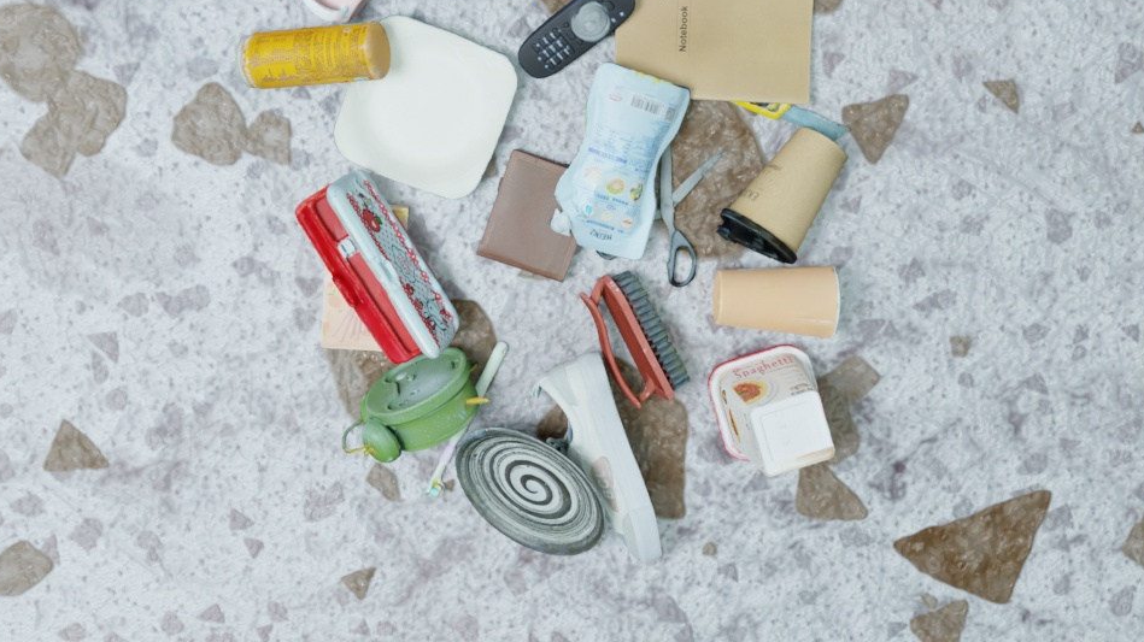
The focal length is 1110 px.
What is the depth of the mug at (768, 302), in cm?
117.6
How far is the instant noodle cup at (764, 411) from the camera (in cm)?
116.5
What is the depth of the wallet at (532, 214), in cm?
117.2
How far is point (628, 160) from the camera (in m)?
1.117
